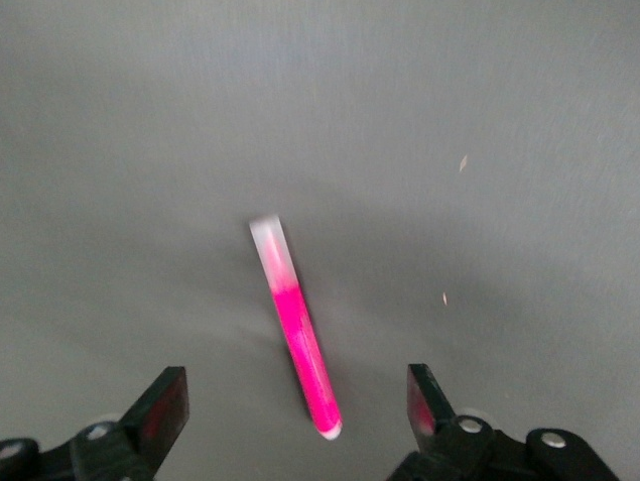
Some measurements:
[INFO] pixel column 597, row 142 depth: 0.186 m.
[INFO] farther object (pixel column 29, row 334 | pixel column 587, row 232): Pixel column 29, row 334.
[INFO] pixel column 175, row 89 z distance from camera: 0.189 m.
